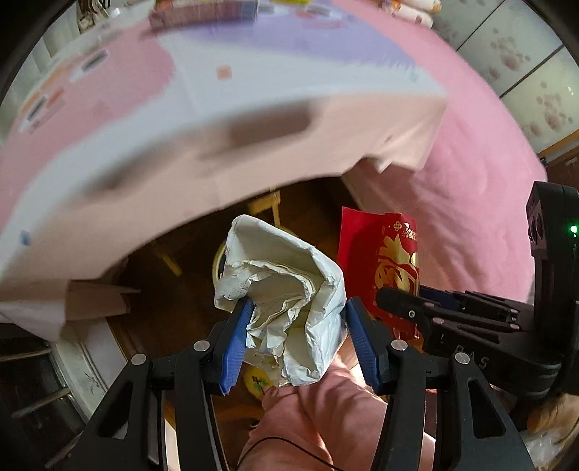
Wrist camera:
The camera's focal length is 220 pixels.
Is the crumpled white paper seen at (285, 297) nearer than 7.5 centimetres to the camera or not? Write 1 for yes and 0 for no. 0
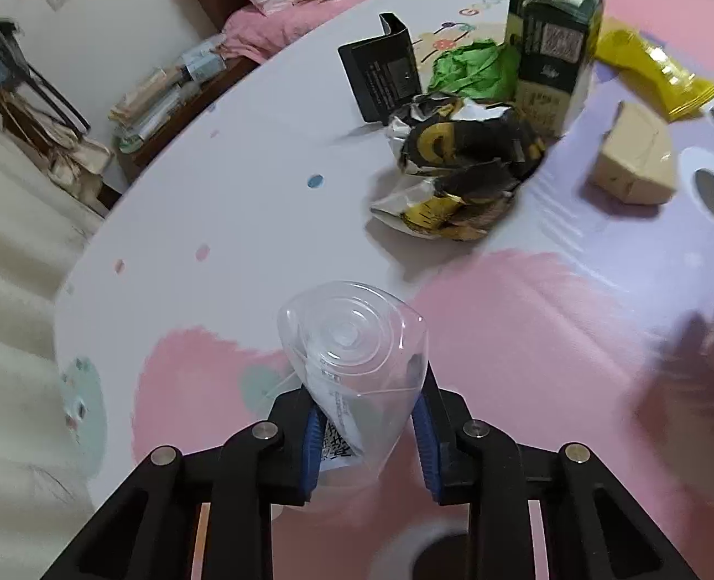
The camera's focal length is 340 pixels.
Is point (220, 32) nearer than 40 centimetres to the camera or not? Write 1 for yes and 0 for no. 0
